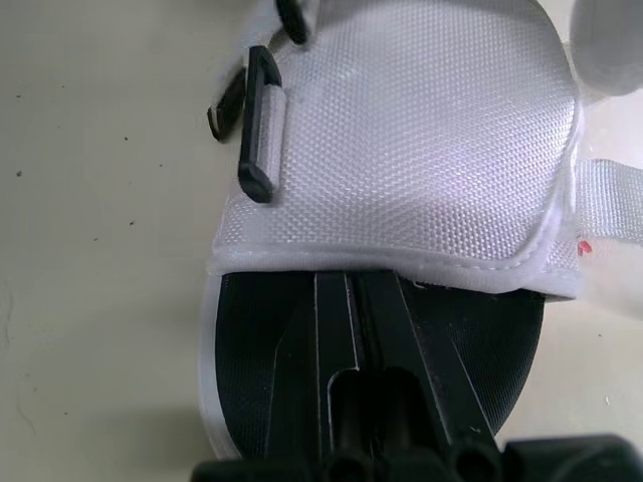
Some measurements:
Checking: how far is the point at column 320, row 43 from my camera right now? It's roughly 10.6 centimeters from the lens.
Estimate the camera's range to the point @ column 411, row 130. 9.7 centimeters from the camera.
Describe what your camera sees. A white woven fabric item with straps and a black plastic buckle lies on a pale surface scattered with a few dark specks. Black gripper parts reach in from the bottom of the view, over a black section of the item. Part of a smooth white object shows at the upper right.
what is distance between the point @ column 411, row 130 and the point at column 202, row 410 It comes to 8.8 centimeters.
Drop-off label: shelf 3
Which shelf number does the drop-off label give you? The label gives shelf 3.
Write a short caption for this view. Black gripper over a white woven item with straps
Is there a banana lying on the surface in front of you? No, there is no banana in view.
